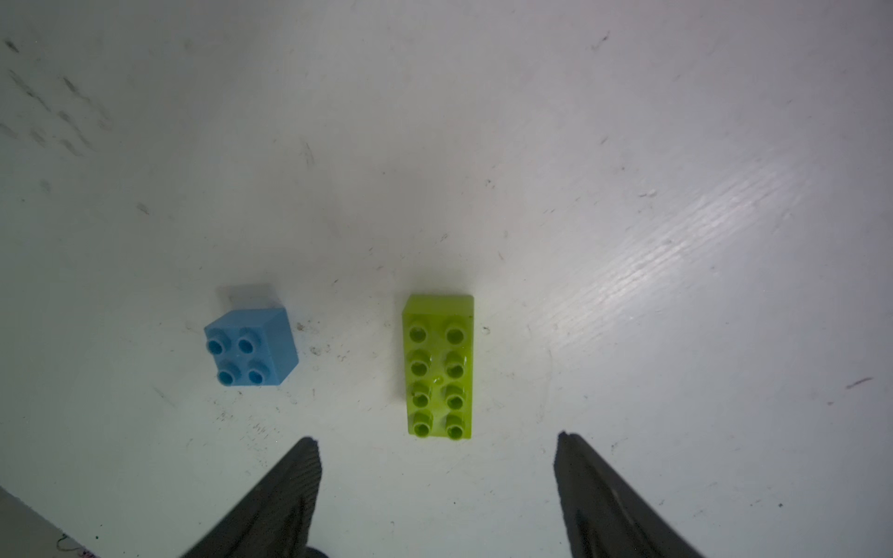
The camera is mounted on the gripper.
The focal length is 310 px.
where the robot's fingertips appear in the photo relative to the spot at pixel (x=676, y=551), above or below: above
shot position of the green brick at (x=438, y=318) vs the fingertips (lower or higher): higher
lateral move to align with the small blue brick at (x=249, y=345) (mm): 92 left
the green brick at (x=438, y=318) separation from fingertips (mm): 51
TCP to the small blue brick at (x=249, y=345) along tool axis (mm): 57
